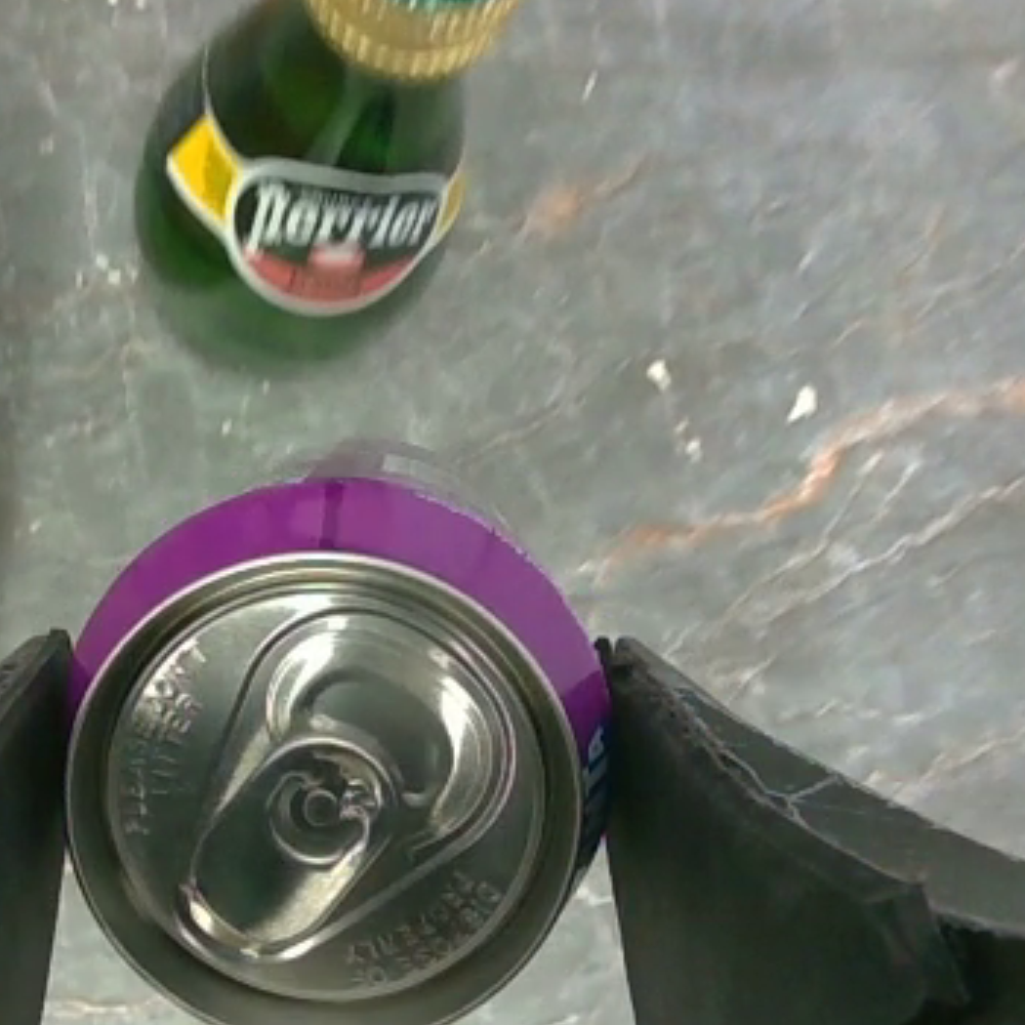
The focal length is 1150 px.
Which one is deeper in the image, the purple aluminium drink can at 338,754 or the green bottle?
green bottle
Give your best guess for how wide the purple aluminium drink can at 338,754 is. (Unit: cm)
6.1
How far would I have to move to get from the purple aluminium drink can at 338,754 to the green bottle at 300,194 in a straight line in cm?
10.3
